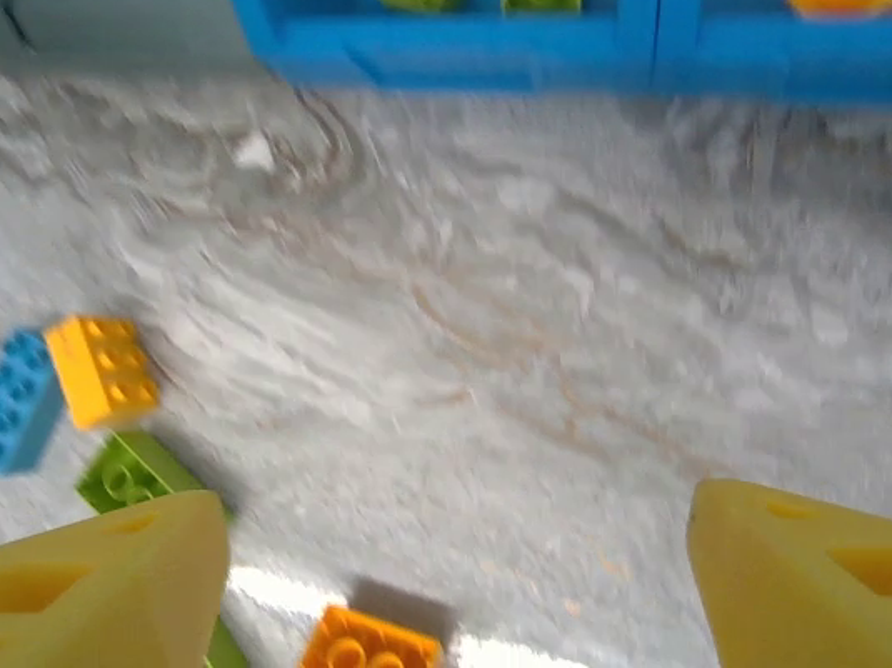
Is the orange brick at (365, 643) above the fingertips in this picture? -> No
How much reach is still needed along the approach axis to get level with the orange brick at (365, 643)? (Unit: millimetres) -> ~90 mm
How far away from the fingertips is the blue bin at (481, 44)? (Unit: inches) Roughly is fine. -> ~7 in
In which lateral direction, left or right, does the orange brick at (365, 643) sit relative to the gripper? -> Left
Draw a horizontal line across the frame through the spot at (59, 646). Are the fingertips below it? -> No
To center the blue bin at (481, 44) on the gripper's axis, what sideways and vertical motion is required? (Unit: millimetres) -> 11 mm to the right, 46 mm up
